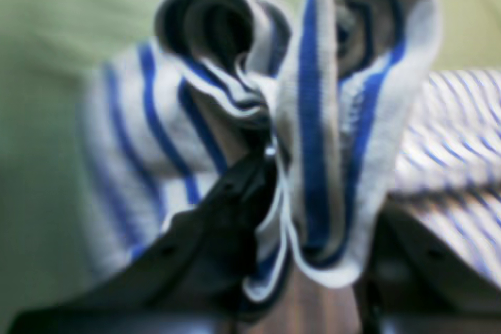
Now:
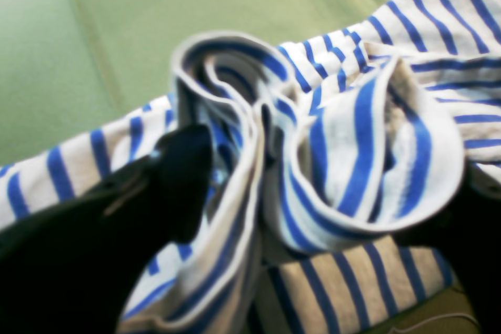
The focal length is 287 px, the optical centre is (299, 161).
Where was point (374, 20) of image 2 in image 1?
out of view
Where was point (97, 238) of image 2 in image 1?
on the gripper
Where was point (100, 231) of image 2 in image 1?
on the gripper
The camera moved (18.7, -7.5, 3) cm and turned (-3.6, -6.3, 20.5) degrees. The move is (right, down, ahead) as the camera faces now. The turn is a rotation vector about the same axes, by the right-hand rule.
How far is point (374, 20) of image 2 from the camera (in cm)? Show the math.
Same point in image 1: out of view, so can't triangulate
Estimated depth ≈ 21.3 cm
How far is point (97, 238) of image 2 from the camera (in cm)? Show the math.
Same point in image 1: it moves with the camera, so can't triangulate
Estimated depth ≈ 6.2 cm
